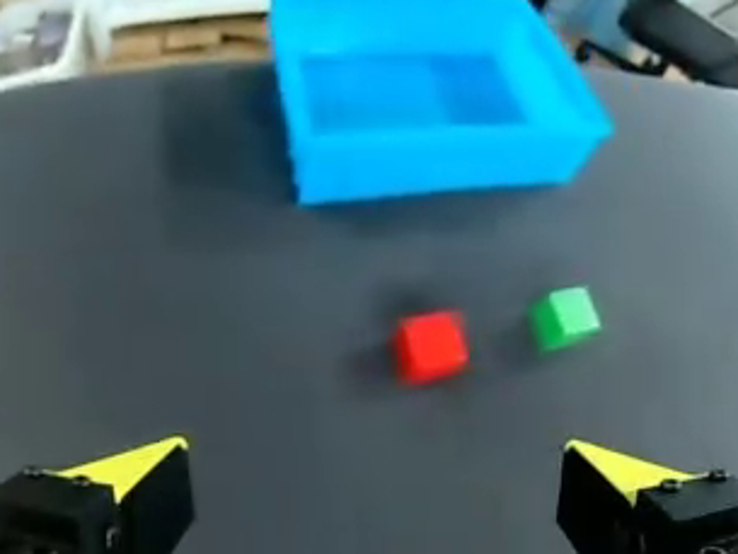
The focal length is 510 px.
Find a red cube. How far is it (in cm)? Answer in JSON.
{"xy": [431, 339], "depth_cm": 28.4}
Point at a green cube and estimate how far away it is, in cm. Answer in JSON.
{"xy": [564, 320], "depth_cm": 30.5}
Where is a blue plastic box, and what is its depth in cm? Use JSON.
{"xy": [414, 90], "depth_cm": 41.6}
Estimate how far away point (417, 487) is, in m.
0.269
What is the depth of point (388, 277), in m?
0.330
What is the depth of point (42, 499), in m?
0.062
